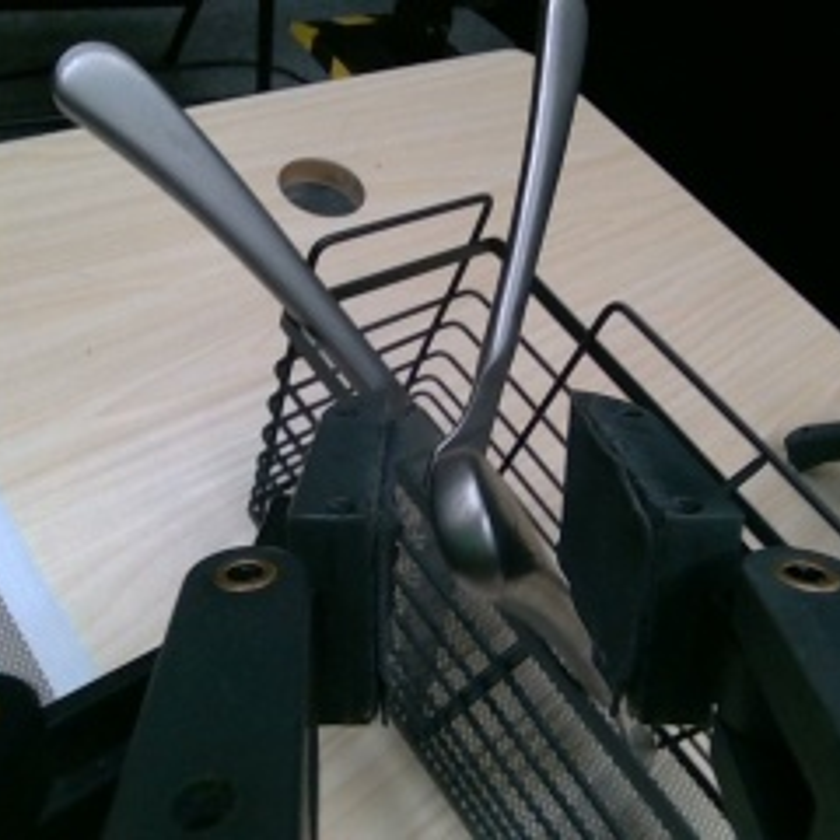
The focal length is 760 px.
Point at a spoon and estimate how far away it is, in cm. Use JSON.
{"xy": [113, 99], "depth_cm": 15.5}
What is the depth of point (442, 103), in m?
0.506
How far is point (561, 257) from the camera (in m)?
0.448
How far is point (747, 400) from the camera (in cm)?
42.2
